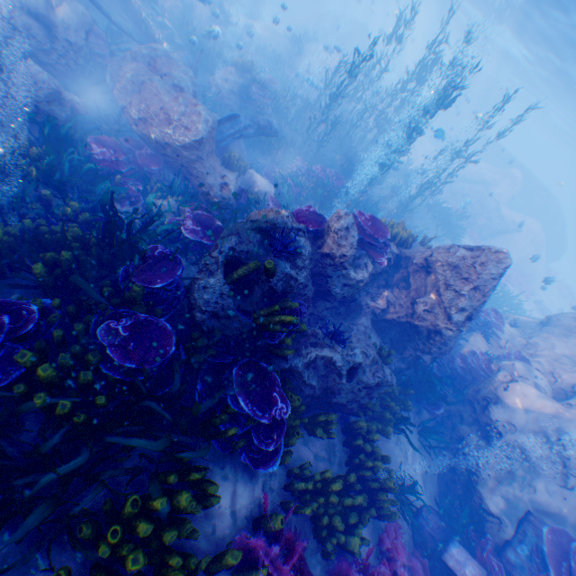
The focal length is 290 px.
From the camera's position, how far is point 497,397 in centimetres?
923

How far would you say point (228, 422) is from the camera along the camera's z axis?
4.08 m

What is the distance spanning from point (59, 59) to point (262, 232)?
364 inches

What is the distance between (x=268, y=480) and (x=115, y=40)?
667 inches

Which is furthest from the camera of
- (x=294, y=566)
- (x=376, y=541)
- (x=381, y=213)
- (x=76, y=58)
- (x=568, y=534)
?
(x=381, y=213)

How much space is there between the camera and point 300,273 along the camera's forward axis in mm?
5250

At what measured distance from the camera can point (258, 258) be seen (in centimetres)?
485

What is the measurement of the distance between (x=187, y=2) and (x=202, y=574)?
2929 cm

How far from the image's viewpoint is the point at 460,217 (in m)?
22.6

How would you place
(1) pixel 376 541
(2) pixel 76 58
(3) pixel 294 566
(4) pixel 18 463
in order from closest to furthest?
1. (4) pixel 18 463
2. (3) pixel 294 566
3. (1) pixel 376 541
4. (2) pixel 76 58

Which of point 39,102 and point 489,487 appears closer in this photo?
point 39,102

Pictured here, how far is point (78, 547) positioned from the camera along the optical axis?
2.71m

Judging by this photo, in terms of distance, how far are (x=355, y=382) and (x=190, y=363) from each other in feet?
10.4

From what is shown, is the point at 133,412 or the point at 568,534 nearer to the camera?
the point at 133,412

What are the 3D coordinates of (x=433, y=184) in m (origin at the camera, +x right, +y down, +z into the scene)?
(7.64, -5.42, 15.14)

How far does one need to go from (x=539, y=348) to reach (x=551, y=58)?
1081 inches

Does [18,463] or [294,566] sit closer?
[18,463]

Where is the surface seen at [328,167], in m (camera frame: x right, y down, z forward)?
(2.31, -6.92, 16.58)

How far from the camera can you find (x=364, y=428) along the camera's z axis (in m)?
6.35

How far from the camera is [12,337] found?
3158 millimetres

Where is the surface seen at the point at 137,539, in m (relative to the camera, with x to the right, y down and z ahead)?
(-1.62, 2.71, 3.10)

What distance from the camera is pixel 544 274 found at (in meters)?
32.1

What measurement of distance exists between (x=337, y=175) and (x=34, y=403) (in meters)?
13.4
